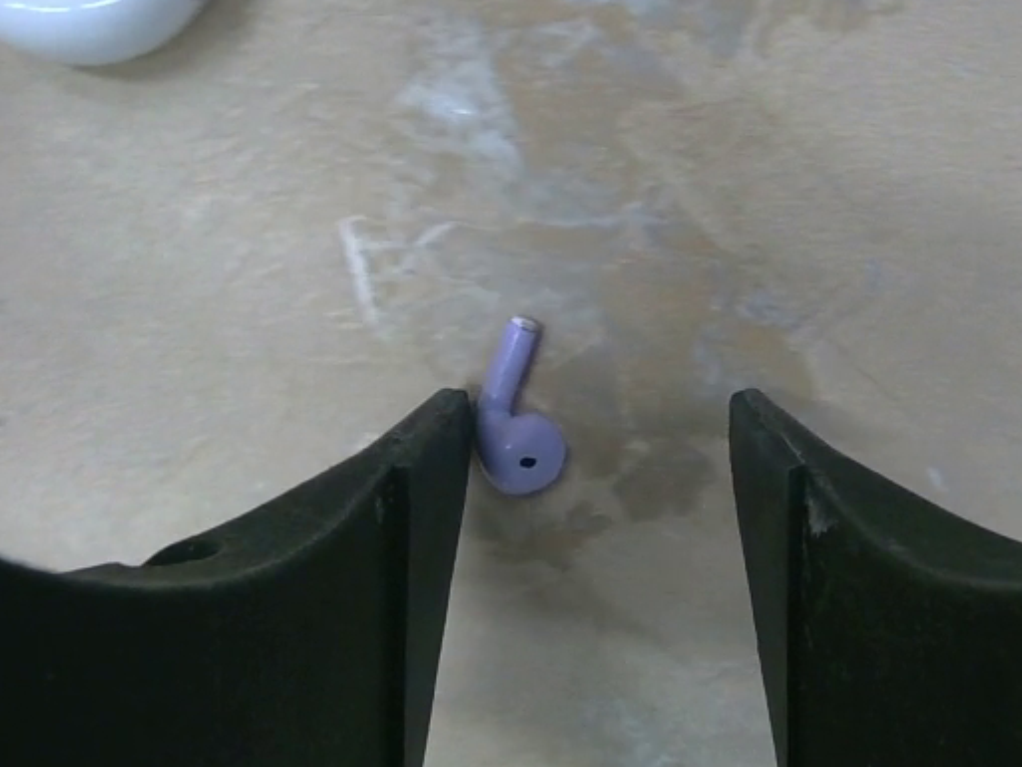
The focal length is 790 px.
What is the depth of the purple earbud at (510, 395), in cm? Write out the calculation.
Actual size ≈ 3.0 cm
Edge pixels: (499, 343), (532, 492)
Size in pixels = √((532 - 499)² + (492 - 343)²) = 153 px
Distance = focal length × actual size / size in pixels = 790 × 3.0 / 153 = 15.5 cm
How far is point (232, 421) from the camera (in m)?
0.15
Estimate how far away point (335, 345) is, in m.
0.15
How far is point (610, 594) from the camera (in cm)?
15.9
